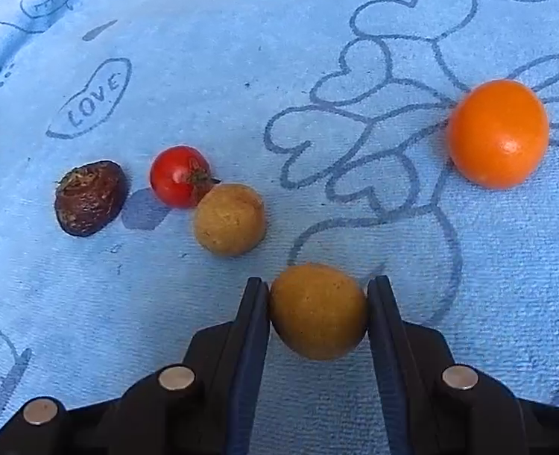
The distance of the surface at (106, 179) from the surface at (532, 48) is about 21.9 cm.
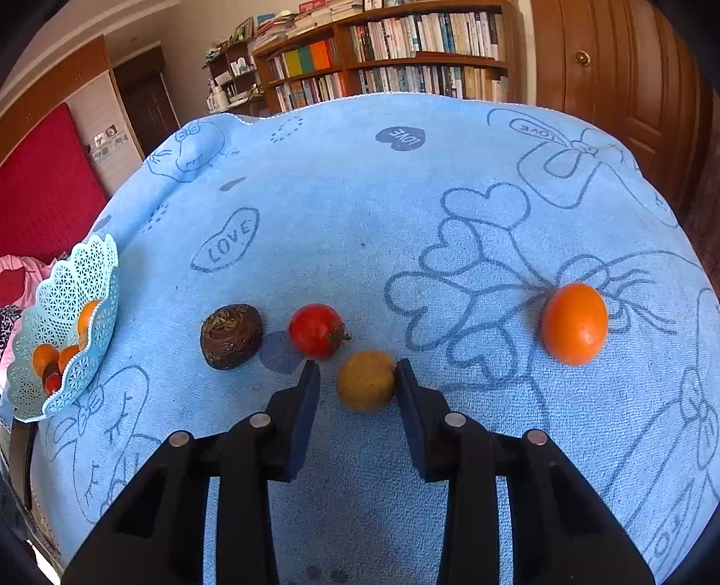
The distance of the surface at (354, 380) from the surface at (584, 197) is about 25.1 cm.
